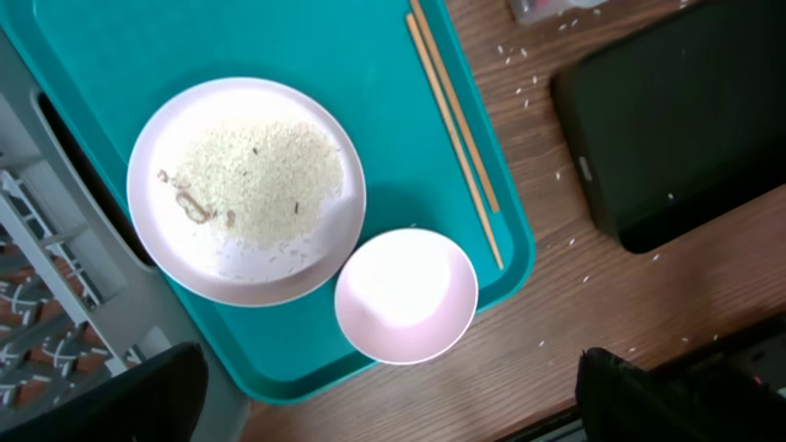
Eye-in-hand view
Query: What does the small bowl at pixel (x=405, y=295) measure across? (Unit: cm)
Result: Somewhere near 11.8 centimeters.
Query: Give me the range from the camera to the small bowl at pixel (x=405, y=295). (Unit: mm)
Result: Depth: 366 millimeters.
